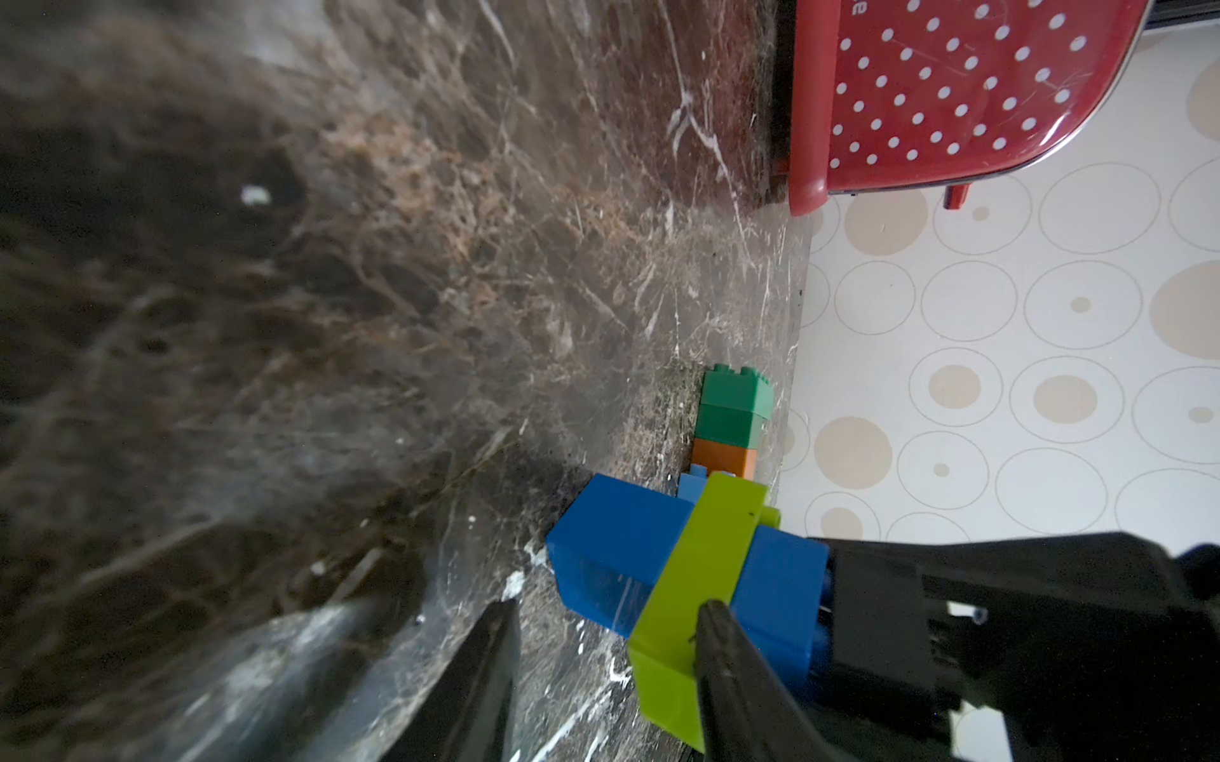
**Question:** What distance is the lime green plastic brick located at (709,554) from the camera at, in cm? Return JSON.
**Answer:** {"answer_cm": 11.9}

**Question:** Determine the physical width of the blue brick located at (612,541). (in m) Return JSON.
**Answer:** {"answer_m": 0.035}

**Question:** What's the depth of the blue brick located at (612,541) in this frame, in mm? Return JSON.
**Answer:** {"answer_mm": 130}

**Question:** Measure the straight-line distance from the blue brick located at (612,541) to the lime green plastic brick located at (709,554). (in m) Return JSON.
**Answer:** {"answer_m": 0.029}

